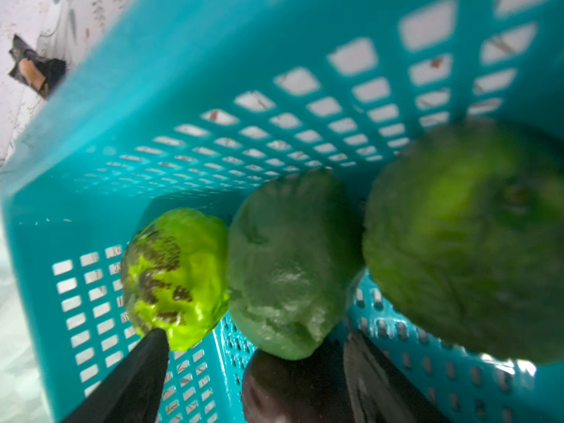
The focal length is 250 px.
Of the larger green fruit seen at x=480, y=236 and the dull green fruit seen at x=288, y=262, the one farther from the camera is the dull green fruit.
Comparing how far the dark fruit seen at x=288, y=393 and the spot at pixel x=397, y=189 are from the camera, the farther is the dark fruit seen at x=288, y=393.
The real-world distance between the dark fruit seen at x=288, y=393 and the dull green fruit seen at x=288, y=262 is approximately 63 millimeters.
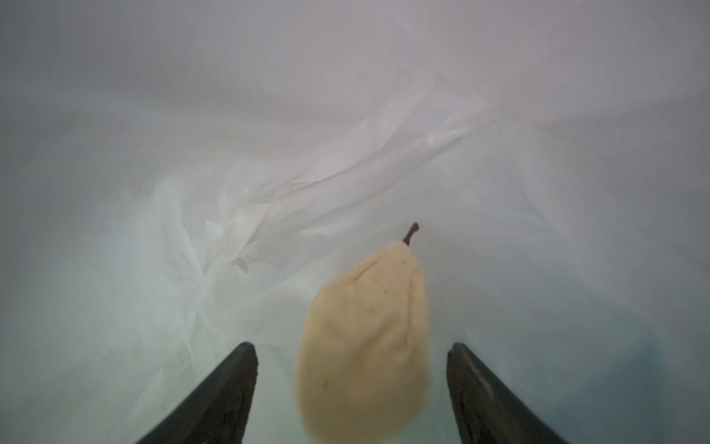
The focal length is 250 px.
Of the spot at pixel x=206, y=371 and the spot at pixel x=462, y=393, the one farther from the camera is the spot at pixel x=206, y=371.
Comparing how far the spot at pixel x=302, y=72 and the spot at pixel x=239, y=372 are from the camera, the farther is the spot at pixel x=302, y=72.
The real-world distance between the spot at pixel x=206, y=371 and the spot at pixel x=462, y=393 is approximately 190 millimeters.
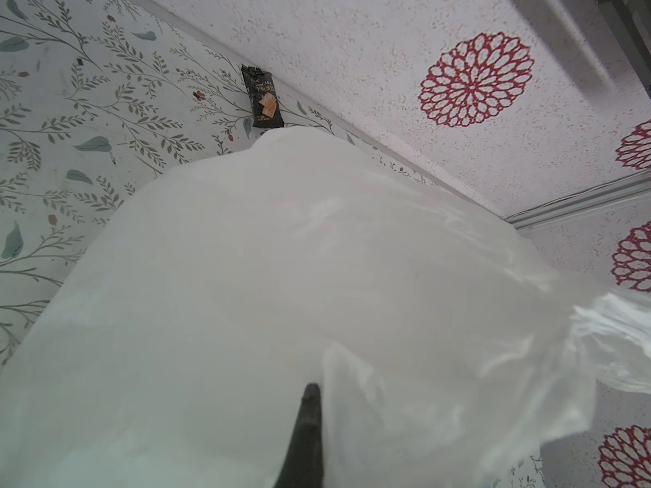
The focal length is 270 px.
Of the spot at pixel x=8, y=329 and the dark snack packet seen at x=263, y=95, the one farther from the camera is the dark snack packet seen at x=263, y=95.
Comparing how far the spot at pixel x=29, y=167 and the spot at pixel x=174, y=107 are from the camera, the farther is the spot at pixel x=174, y=107.
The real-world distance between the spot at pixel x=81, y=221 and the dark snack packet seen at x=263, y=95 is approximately 271 millimeters.
